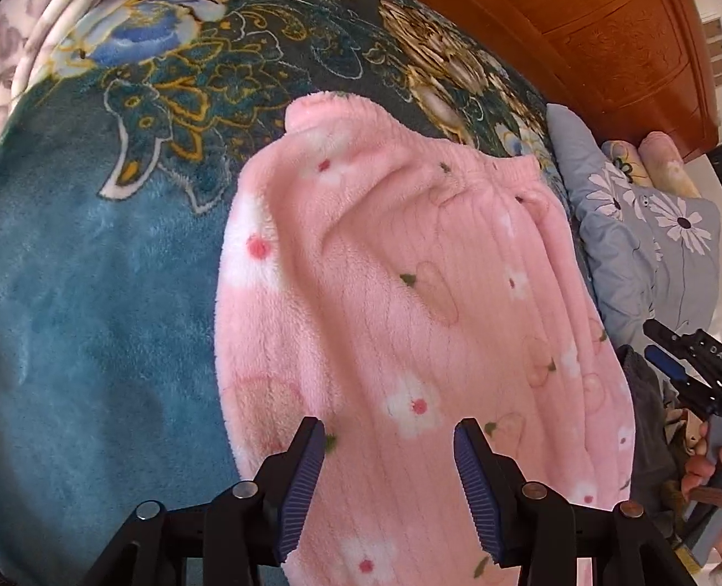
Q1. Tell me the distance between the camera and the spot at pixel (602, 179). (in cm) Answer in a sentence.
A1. The camera sees the spot at pixel (602, 179) at a depth of 43.4 centimeters.

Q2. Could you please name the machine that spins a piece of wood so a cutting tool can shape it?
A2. A lathe

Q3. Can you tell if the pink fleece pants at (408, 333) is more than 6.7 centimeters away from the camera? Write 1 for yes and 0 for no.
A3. 1

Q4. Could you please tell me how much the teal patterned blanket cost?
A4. I'm sorry, but the photo can't tell me what the blanket cost.

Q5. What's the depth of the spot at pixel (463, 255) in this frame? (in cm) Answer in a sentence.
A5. The depth of the spot at pixel (463, 255) is 22.5 centimeters.

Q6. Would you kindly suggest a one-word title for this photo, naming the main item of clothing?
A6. Pants

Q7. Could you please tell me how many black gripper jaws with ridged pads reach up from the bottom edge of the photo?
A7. There are two gripper jaws reaching up from the bottom edge.

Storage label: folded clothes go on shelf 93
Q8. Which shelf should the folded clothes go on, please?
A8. Shelf 93

